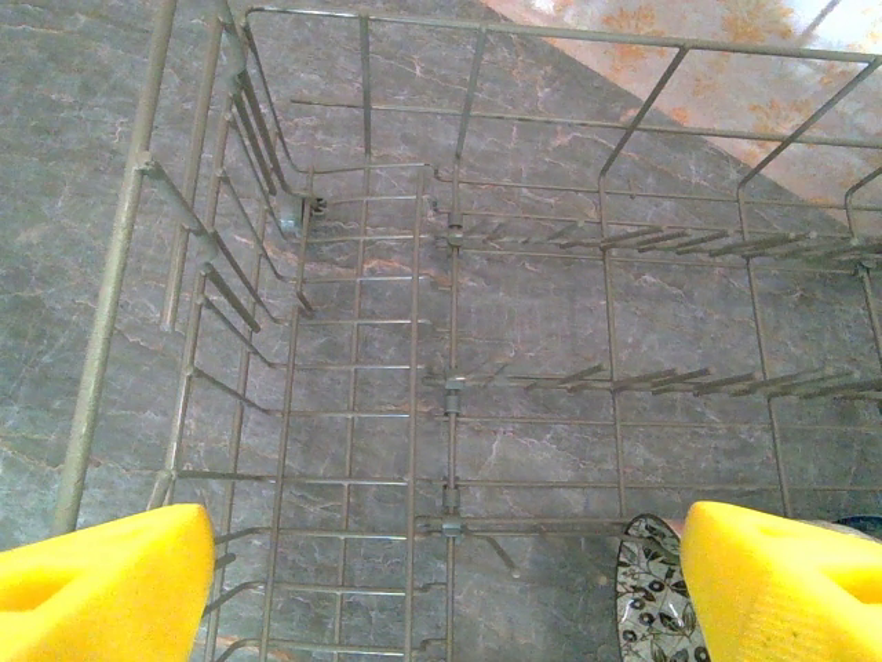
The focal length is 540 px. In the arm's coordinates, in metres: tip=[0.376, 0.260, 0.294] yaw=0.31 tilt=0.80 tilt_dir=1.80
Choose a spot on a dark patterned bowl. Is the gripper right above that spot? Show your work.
Dark patterned bowl: pixel (648, 595)
Going straight down, the gripper lands at: (413, 522)
Offset right in the picture ≈ 0.135 m
Offset up in the picture ≈ -0.040 m
Picture right, in the arm's axes = (cos(yaw), sin(yaw)) = (cos(0.31), sin(0.31)) = (0.952, 0.305)
Picture up, in the arm's axes = (-sin(yaw), cos(yaw)) = (-0.305, 0.952)
Move = offset right · picture right + offset up · picture up = 0.135 · (0.952, 0.305) + (-0.040) · (-0.305, 0.952) = (0.141, 0.003) m
Goal = tip + move = (0.376, 0.260) + (0.141, 0.003) = (0.517, 0.263) m
Length of the move = √(0.141² + 0.003²) = 0.141 m
Lined up (within 0.02 m)? 0.141 ≥ 0.02, so no
